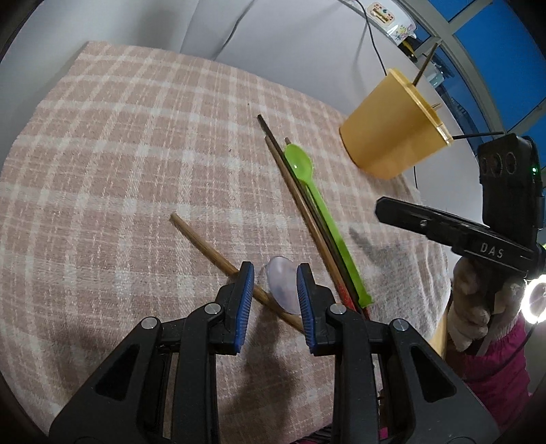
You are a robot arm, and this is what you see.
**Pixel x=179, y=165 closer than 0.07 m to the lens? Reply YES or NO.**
NO

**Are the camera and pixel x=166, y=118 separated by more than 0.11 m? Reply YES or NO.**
YES

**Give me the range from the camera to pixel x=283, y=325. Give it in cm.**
14 cm from the camera.

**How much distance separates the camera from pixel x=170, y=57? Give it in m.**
I'd estimate 0.19 m.

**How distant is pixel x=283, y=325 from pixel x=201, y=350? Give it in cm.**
About 9 cm, straight-line.

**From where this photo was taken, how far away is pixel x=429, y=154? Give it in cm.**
Roughly 25 cm.

